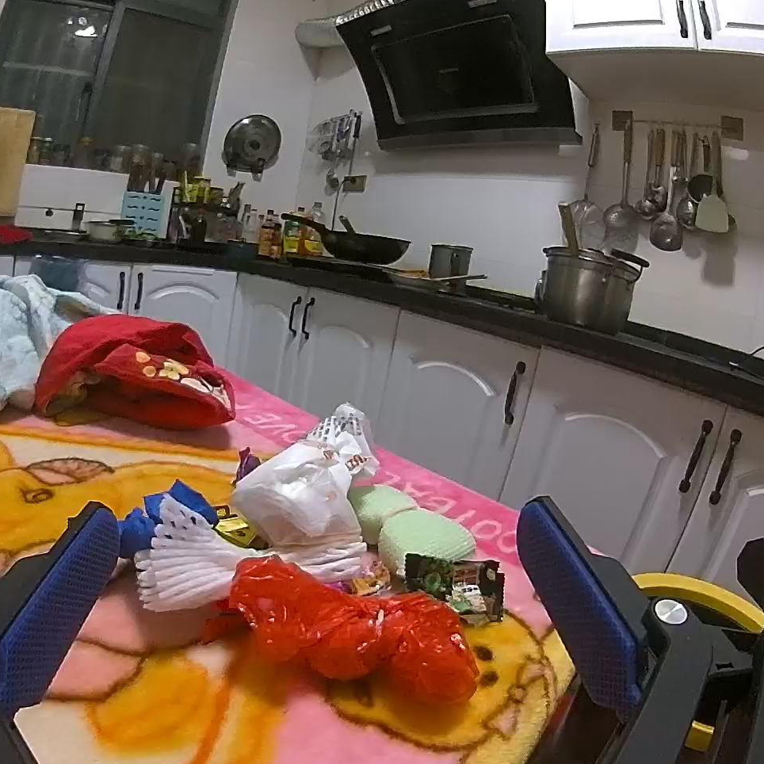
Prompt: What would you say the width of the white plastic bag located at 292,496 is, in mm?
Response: 70

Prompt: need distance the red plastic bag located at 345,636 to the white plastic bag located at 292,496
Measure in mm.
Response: 91

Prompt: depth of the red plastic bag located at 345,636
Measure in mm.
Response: 217

